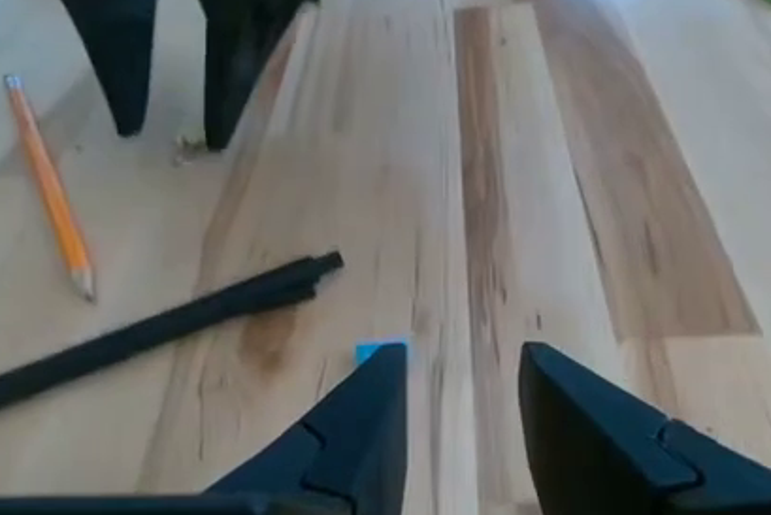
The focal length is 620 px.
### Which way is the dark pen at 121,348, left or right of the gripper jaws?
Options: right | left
left

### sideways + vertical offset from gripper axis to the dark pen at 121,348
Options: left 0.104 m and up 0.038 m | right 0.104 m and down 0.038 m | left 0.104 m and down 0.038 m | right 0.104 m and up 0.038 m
left 0.104 m and down 0.038 m

